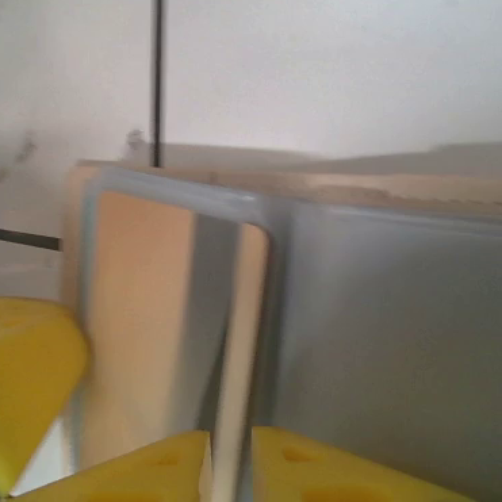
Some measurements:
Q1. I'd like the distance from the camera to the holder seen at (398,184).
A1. 8.8 cm.

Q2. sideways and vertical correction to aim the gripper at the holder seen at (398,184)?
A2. 2.7 cm right, 4.4 cm up.

